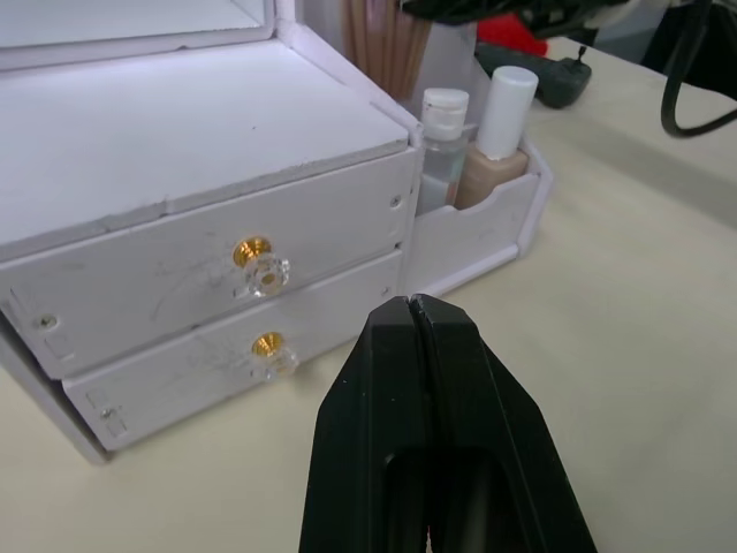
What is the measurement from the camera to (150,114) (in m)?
0.186

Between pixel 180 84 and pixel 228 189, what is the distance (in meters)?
0.093

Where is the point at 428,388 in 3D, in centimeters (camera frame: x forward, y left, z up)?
(6.8, -0.9, -1.7)

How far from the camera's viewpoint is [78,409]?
0.166m

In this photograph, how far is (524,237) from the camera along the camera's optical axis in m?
0.300

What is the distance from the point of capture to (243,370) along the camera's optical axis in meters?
0.207

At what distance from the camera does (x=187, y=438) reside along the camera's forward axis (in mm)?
208

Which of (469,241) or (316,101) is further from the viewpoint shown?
(469,241)

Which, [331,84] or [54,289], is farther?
[331,84]

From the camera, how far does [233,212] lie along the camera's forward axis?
154 millimetres

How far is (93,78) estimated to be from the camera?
0.688ft

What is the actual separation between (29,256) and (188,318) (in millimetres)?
56

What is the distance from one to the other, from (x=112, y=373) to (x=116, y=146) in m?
0.083

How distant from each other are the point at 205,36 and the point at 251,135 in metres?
0.097

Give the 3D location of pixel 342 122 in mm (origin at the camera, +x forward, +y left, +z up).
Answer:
(188, 10, 63)

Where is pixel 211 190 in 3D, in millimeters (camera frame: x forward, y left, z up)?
(148, 50, 27)

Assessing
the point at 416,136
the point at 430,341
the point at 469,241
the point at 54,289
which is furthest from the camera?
the point at 469,241

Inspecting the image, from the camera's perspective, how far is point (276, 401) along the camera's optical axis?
0.738 ft

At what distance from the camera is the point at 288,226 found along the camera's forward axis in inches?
6.76

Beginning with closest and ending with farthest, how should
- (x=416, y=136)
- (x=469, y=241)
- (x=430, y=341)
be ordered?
(x=430, y=341), (x=416, y=136), (x=469, y=241)

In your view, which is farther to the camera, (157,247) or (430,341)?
(157,247)

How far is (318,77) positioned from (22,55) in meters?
0.132

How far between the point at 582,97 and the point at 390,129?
46.5 cm
